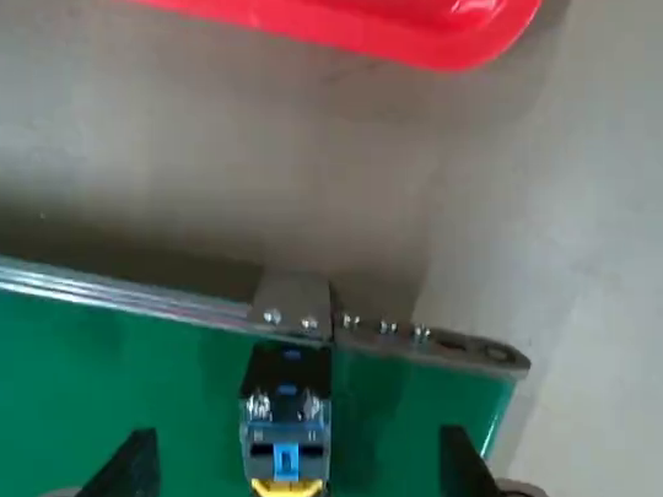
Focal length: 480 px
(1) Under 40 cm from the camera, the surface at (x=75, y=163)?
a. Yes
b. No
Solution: a
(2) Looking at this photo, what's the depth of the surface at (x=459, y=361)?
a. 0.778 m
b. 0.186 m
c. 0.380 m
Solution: b
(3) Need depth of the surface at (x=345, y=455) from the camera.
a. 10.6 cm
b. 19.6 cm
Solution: b
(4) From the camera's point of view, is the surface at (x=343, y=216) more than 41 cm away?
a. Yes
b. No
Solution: b
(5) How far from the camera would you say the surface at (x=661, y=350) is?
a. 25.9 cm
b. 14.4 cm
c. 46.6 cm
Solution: a
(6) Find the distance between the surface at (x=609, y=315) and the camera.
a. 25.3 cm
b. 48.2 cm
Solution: a
